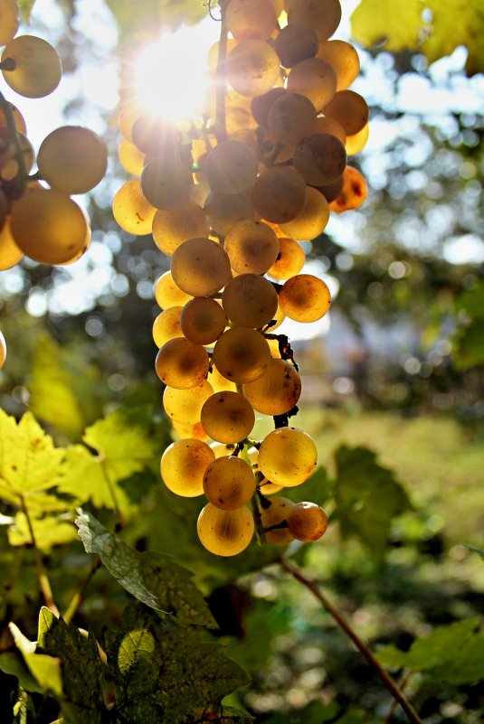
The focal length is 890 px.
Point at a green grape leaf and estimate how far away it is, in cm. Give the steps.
Pixel: (147, 575)
Edges: (76, 522), (213, 624)
Apparent size = sqrt((213 - 76)**2 + (624 - 522)**2) = 171 px
Actual size ~ 5.4 cm
Depth = focal length * actual size / apparent size = 890 * 5.4 / 171 = 28.1 cm
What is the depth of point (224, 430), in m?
0.272
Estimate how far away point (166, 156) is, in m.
0.271
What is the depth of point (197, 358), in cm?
28.0
